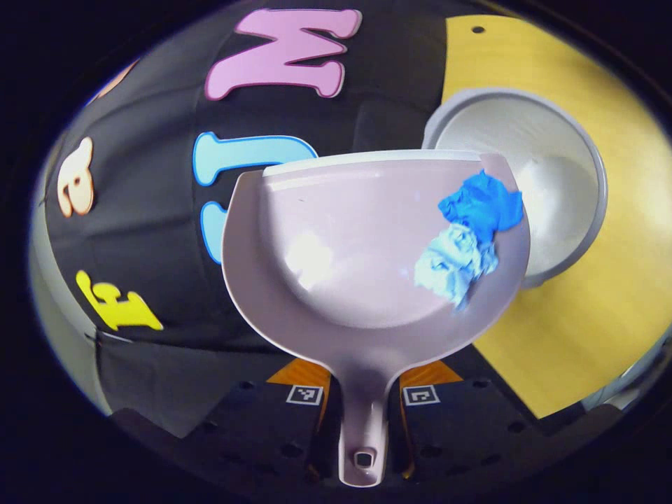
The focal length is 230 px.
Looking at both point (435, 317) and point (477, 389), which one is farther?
point (435, 317)

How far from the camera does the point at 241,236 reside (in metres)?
0.15

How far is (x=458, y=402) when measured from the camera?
0.06 metres

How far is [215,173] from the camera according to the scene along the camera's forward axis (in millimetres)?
364

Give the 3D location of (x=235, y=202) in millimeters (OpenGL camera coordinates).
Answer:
(-76, 41, -152)

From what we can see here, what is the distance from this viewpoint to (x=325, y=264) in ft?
0.49

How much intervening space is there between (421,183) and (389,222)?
0.04 m

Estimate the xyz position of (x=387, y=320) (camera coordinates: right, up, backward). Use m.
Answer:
(0.033, -0.051, -0.136)

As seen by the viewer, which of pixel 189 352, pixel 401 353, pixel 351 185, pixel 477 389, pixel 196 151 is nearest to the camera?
pixel 477 389

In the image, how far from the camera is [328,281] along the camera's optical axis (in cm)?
14.9

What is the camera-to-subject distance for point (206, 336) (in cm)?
56.5

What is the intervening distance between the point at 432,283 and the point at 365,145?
38.6 centimetres

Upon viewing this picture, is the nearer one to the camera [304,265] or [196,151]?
[304,265]

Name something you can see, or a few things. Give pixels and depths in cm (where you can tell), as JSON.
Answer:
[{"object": "yellow table", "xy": [616, 293]}, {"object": "bin", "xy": [546, 168]}, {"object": "dustpan", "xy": [336, 252], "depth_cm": 14.9}]

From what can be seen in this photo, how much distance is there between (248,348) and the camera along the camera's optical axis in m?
0.57

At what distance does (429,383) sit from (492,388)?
29 millimetres

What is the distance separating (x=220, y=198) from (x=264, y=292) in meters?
0.34

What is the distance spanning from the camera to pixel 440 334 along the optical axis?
107 mm
